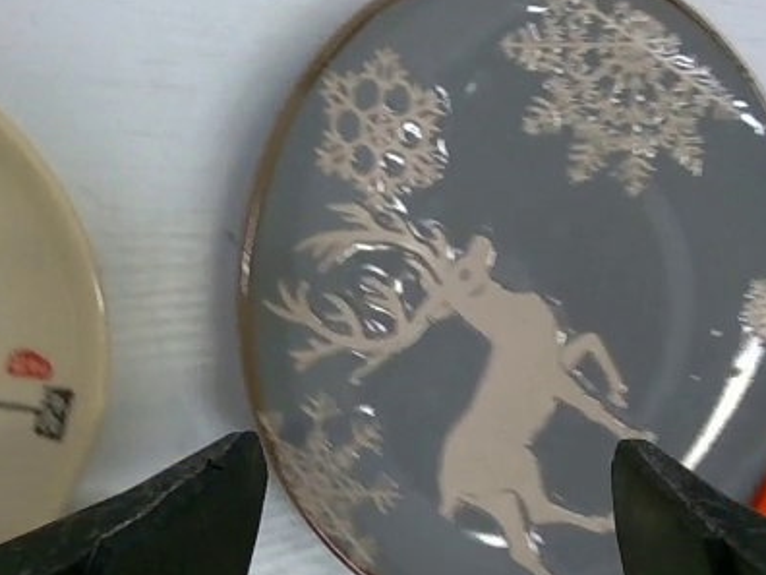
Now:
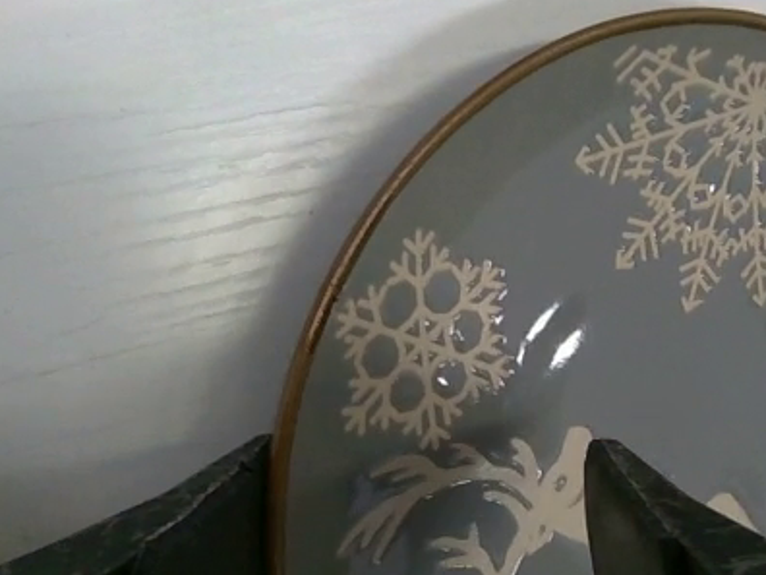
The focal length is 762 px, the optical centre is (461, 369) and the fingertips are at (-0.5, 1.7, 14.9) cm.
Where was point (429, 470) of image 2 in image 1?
[370, 224]
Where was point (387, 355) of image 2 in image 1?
[353, 127]
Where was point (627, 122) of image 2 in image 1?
[541, 27]
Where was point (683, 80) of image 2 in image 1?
[585, 9]
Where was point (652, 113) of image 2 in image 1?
[561, 26]
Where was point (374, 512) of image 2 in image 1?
[326, 234]
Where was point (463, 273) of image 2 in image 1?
[414, 93]
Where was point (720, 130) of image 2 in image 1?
[610, 54]
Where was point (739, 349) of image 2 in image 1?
[608, 227]
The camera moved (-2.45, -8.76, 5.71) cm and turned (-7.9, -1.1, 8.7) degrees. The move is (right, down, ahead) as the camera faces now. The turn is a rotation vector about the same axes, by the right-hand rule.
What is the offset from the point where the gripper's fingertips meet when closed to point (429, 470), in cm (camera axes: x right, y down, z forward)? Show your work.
Match in image 1: (370, 224)
Lens distortion: small
Corrected for the turn = (370, 224) rotated by (7.9, 1.1, -8.7) degrees = (352, 128)
Shift in y = 128 - 470 = -342 px
Pixels from centre = 128 - 369 = -241 px
Depth = (focal length * move down - pixels from centre * move ahead) / shift = (762 * (-8.76) - (-241) * 5.71) / (-342) = (-6675.12 - (-1376.11)) / (-342) = -5299.01 / (-342) = 15.5 cm
Right of the camera = (x - centre x) * depth / focal length = (429 - 461) * 15.5 / 762 = -0.7 cm
Down from the camera = (y - centre y) * depth / focal length = (470 - 369) * 15.5 / 762 = 2.1 cm
Offset = (right, down, depth) - fingertips = (-0.7, 2.1, 15.5) - (-0.5, 1.7, 14.9) = (-0.2, 0.4, 0.6) cm
Between the fingers? yes
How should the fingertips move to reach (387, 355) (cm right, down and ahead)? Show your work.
Match in image 1: (353, 127)
Lens distortion: small
Corrected for the turn = (353, 127) rotated by (7.9, 1.1, -8.7) degrees = (317, 26)
Shift in y = 26 - 355 = -329 px
Pixels from centre = 26 - 369 = -343 px
Depth = (focal length * move down - pixels from centre * move ahead) / shift = (762 * (-8.76) - (-343) * 5.71) / (-329) = (-6675.12 - (-1958.53)) / (-329) = -4716.59 / (-329) = 14.3 cm
Right of the camera = (x - centre x) * depth / focal length = (387 - 461) * 14.3 / 762 = -1.4 cm
Down from the camera = (y - centre y) * depth / focal length = (355 - 369) * 14.3 / 762 = -0.3 cm
Offset = (right, down, depth) - fingertips = (-1.4, -0.3, 14.3) - (-0.5, 1.7, 14.9) = (-0.9, -2.0, -0.6) cm
Between the fingers? maybe
